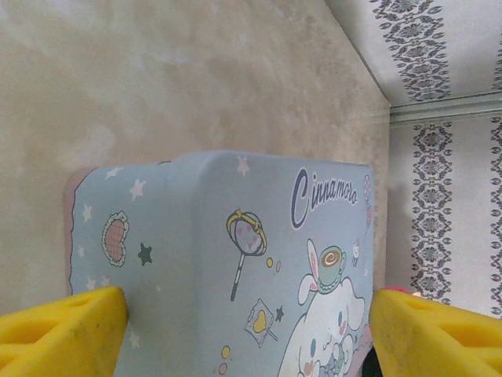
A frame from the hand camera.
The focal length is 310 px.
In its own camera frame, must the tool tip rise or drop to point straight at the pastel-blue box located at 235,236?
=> In the picture, up.
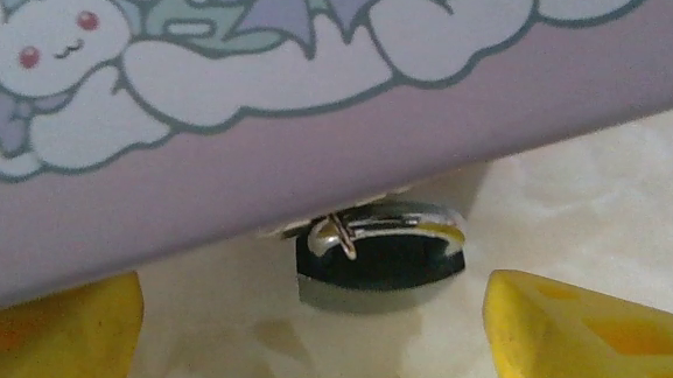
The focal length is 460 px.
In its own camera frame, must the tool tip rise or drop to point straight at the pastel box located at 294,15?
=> In the picture, up.
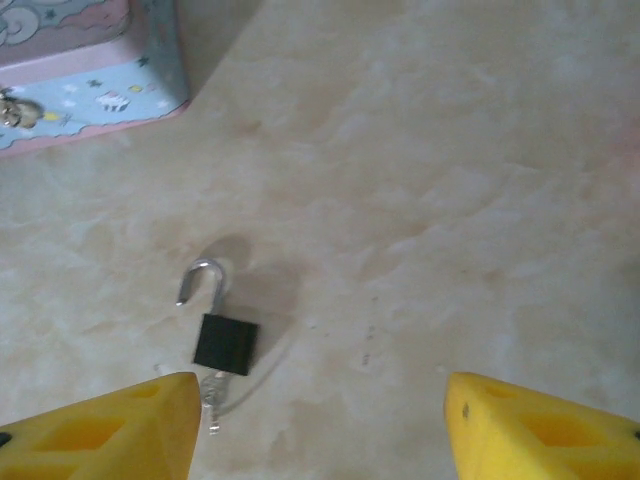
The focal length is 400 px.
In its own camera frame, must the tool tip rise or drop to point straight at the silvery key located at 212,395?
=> In the picture, down.
